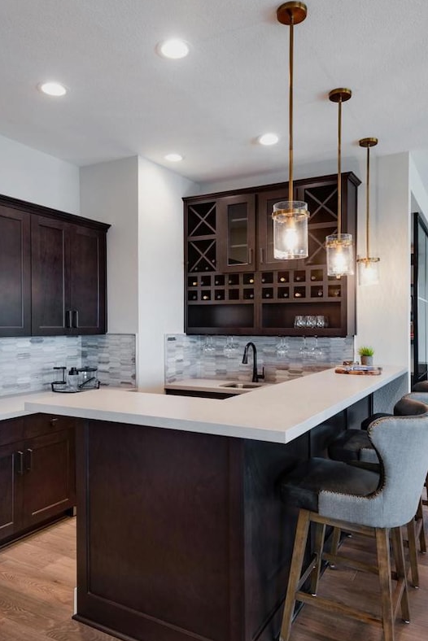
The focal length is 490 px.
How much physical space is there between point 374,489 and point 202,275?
3186mm

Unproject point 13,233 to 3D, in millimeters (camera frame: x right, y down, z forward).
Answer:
(-1456, -629, 3496)

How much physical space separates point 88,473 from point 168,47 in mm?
2229

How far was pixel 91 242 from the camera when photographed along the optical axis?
4282 mm

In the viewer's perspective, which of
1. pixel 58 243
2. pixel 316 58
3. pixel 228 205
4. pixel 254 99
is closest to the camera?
pixel 316 58

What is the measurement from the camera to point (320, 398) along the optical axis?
7.91 ft

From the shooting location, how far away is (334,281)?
4332 mm

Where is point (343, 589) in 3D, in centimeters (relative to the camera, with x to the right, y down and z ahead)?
(69, 143, 259)

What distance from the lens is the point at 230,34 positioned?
8.11 ft

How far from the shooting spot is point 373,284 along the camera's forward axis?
395 centimetres

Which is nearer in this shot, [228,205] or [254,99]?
[254,99]

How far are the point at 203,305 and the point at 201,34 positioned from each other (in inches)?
117

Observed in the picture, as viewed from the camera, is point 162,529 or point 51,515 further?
point 51,515

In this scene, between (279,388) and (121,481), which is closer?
(121,481)

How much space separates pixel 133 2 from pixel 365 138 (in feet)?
7.67

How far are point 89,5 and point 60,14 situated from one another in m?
0.17

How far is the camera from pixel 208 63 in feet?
9.05

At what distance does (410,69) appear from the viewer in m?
2.83

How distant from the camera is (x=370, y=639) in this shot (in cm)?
218

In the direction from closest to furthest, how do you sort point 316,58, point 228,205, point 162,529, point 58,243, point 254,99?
1. point 162,529
2. point 316,58
3. point 254,99
4. point 58,243
5. point 228,205

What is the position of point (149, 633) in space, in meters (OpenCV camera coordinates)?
(-0.28, 1.36, 2.11)

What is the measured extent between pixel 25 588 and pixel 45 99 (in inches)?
117

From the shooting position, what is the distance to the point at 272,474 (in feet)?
7.13
